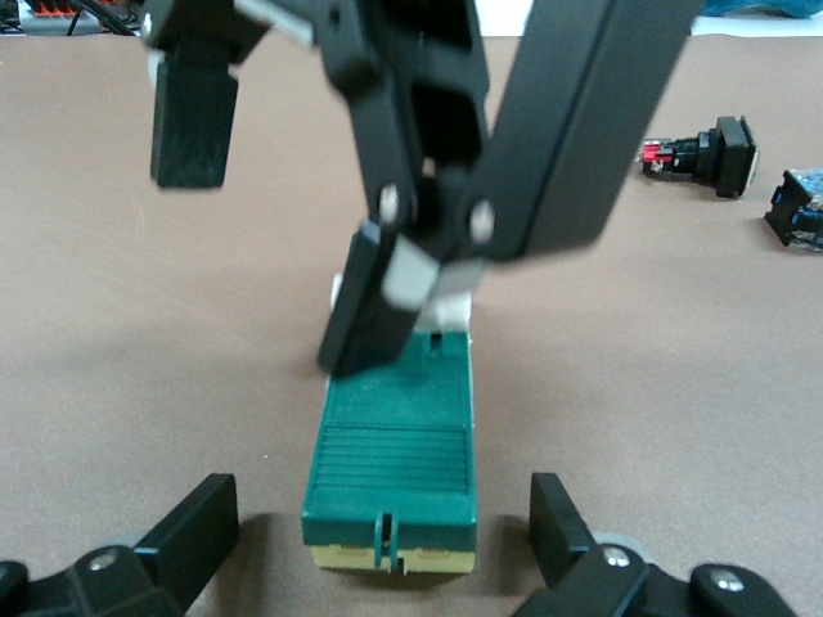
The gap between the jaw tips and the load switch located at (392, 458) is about 4.3 centimeters.
